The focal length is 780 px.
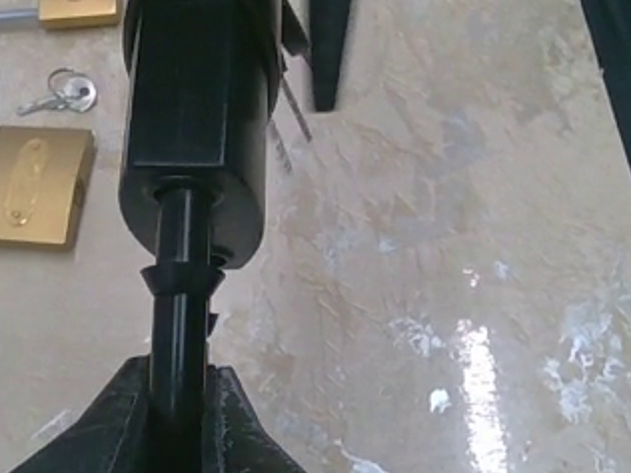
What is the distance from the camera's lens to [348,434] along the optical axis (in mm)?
332

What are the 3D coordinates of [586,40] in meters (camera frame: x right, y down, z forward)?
(0.144, -0.105, 0.438)

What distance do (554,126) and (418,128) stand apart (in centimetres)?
6.8

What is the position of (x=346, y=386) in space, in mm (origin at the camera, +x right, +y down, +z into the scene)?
(13, 65, 342)

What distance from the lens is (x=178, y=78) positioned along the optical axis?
122 millimetres

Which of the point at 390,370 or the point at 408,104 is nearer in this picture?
the point at 390,370

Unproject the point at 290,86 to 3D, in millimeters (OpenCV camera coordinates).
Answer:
(-14, -80, 419)

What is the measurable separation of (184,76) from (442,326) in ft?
0.837

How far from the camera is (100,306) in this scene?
0.356 metres

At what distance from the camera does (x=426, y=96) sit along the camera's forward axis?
1.371 ft

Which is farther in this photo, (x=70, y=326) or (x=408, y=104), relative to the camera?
(x=408, y=104)

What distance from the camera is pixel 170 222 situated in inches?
4.75

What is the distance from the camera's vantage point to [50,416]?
331 millimetres

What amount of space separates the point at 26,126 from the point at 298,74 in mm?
149

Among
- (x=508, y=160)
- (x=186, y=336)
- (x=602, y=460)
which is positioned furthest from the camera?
(x=508, y=160)

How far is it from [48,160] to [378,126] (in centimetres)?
16.8

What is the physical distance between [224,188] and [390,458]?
23.2 centimetres

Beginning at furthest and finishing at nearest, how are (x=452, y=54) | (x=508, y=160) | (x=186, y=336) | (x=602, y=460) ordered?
(x=452, y=54), (x=508, y=160), (x=602, y=460), (x=186, y=336)

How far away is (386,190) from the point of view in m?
0.390

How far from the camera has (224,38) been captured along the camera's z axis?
12.5 centimetres

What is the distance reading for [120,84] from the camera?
41.8 centimetres

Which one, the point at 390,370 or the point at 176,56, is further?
the point at 390,370

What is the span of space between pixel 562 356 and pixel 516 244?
0.185ft
